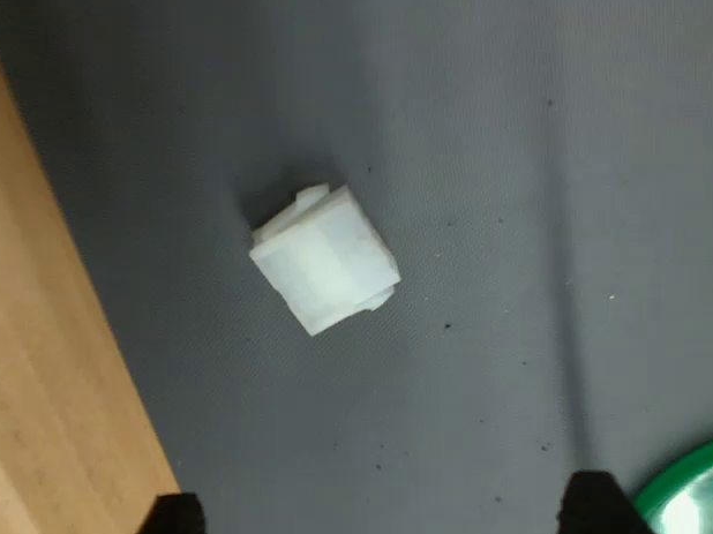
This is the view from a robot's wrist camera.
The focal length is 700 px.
camera to the spot at <105, 495> distance pls
Use centimeters.
Around 19.4 centimeters.
Compute the depth of the spot at <16, 205> in camera coordinates. Use centimeters.
Around 15.6 centimeters.
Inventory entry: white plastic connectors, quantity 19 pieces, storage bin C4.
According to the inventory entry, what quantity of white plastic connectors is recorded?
19 pieces
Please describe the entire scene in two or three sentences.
A small, pale, angular object lies on a grey surface scattered with dark specks. A light brown wooden edge runs along the left side, and part of a shiny green rounded object appears in the lower right corner. Two dark tips, probably those of a gripper, are visible at the bottom edge.
What distance is the point at <325, 260> from the camera at? Use centimeters.
Around 15.3 centimeters.
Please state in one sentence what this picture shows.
The picture shows a small white block-like object resting on a dark grey surface, with a strip of wood along the left side.
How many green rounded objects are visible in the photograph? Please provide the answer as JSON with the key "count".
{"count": 1}
